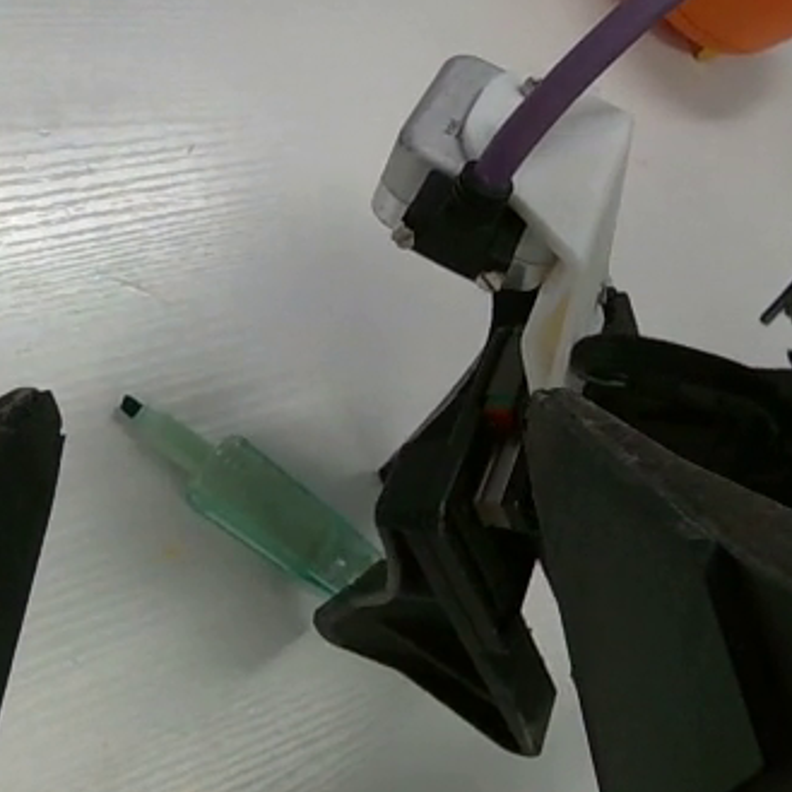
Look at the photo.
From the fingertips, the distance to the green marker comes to 16cm.
